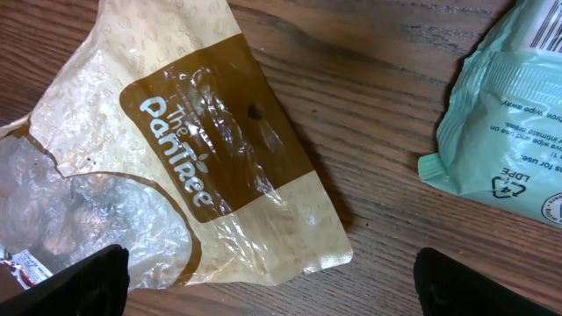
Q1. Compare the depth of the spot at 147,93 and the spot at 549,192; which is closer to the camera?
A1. spot at 549,192

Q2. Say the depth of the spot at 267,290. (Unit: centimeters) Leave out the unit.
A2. 16.3

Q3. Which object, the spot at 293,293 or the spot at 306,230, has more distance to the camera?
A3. spot at 293,293

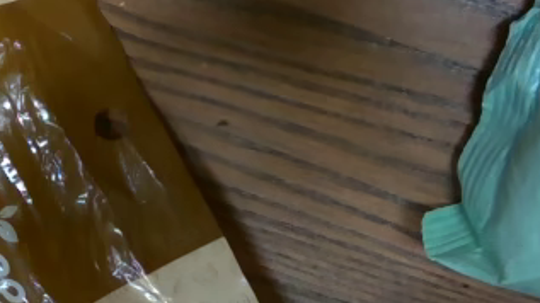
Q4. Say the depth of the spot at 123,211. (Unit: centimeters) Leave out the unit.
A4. 12.4

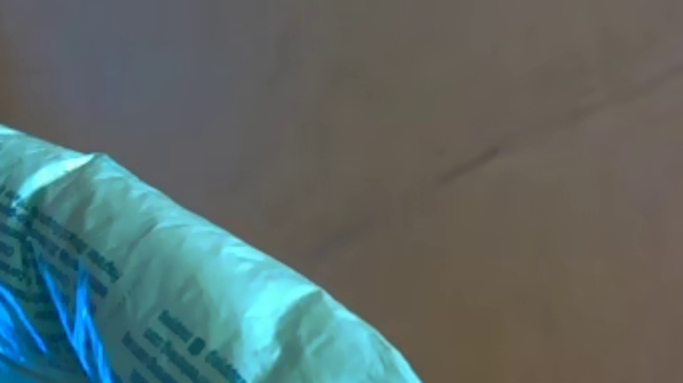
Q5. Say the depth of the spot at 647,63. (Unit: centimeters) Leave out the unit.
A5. 25.6

